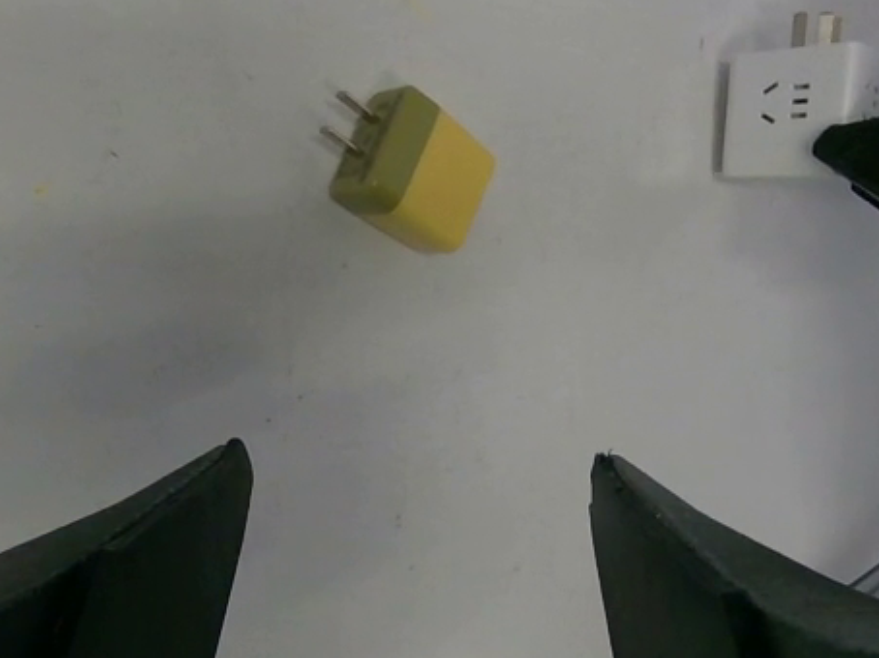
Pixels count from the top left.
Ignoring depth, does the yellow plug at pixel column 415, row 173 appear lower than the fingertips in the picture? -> No.
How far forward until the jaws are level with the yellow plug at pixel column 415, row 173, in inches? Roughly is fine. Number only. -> 5
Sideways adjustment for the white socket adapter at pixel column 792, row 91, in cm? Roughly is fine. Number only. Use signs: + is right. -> +17
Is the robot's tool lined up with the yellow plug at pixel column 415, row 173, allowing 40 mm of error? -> Yes.
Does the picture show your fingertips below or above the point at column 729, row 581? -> Above.
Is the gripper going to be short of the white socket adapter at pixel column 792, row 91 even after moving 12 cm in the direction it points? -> Yes.
